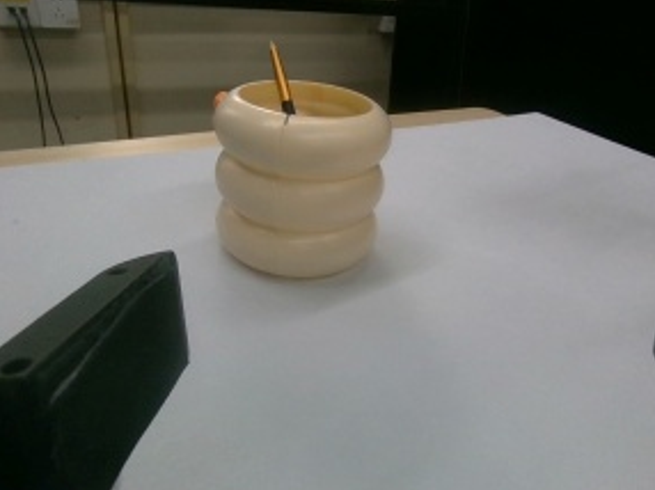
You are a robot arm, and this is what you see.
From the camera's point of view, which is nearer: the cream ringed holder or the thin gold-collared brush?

Of the cream ringed holder and the thin gold-collared brush, the lower depth value goes to the cream ringed holder.

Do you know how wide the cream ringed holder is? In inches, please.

The physical width of the cream ringed holder comes out to 3.7 inches.

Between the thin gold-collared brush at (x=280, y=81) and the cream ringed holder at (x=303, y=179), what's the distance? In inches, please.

From the thin gold-collared brush to the cream ringed holder it is 3.2 inches.

